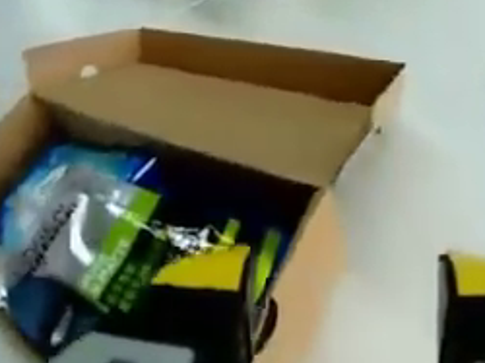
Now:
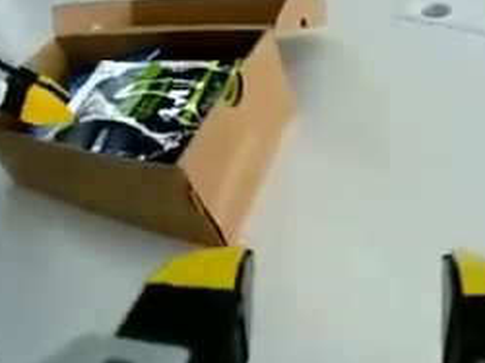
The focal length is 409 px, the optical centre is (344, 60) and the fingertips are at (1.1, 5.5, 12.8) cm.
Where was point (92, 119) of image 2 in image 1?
[55, 281]
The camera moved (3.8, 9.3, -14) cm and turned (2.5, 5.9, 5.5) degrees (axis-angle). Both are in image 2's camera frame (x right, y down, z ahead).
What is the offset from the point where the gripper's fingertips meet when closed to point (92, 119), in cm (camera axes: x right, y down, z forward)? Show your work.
Same point in image 1: (55, 281)
Lens distortion: too large to triangulate
Depth ~ 27.2 cm
Right of the camera ~ -19.6 cm
Down from the camera ~ 4.6 cm
From the fingertips = (right, down, depth) - fingertips = (-19.6, 4.6, 27.2) - (1.1, 5.5, 12.8) = (-20.7, -0.9, 14.4) cm
Would the fingertips close on that exact spot? no
